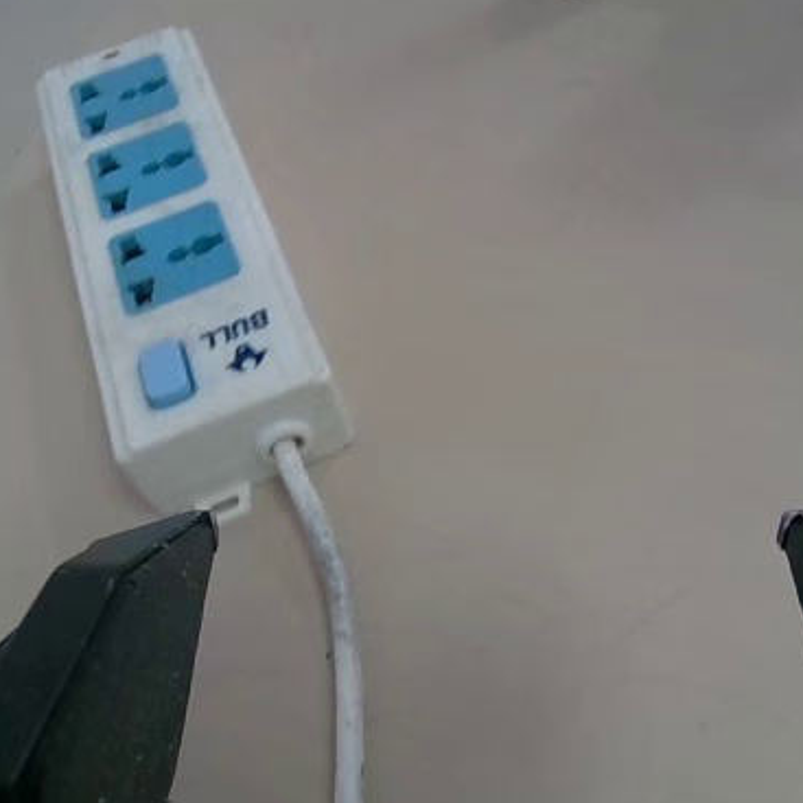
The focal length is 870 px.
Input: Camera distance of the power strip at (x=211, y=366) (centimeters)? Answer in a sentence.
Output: Seen from the camera, the power strip at (x=211, y=366) lies at a depth of 21.2 centimeters.
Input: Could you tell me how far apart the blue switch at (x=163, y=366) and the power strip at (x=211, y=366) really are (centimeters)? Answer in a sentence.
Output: The distance of the blue switch at (x=163, y=366) from the power strip at (x=211, y=366) is about 1.2 centimeters.
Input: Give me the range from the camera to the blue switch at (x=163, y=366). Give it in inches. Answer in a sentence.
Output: The blue switch at (x=163, y=366) lies at roughly 8.3 inches from the camera.
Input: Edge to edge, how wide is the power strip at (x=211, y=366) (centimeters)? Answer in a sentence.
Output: The breadth of the power strip at (x=211, y=366) is about 5.5 centimeters.
